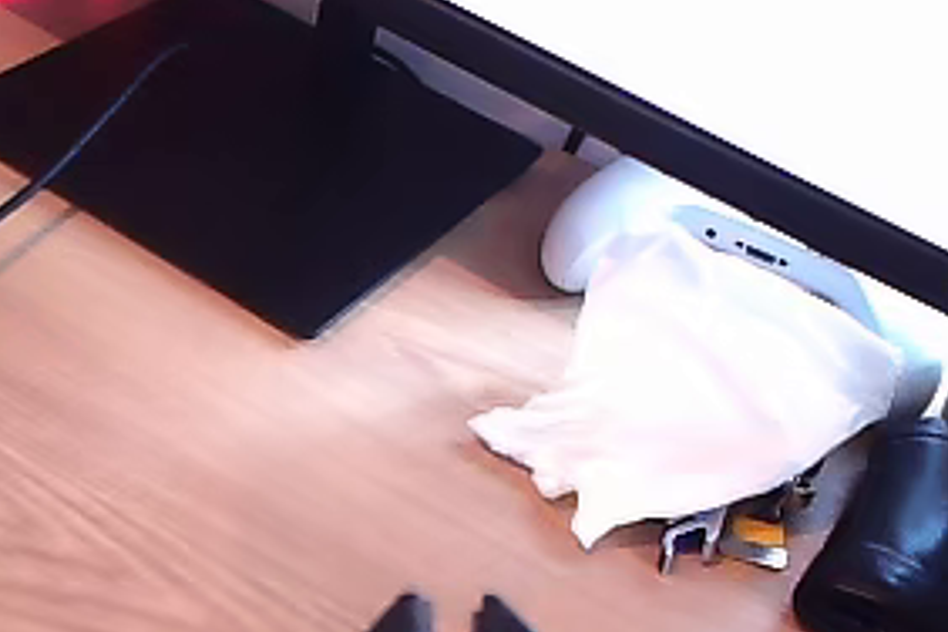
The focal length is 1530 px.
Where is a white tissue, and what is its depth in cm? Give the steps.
Position in the image: (714, 381)
Edge pixels: (581, 542), (787, 280)
Apparent size = √((787 − 581)² + (542 − 280)²) = 333 px
True size ≈ 11.1 cm
Depth = focal length × true size / apparent size = 1530 × 11.1 / 333 = 51.0 cm
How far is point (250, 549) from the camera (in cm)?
46.2
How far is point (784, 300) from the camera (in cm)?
50.6
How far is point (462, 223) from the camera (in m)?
0.62
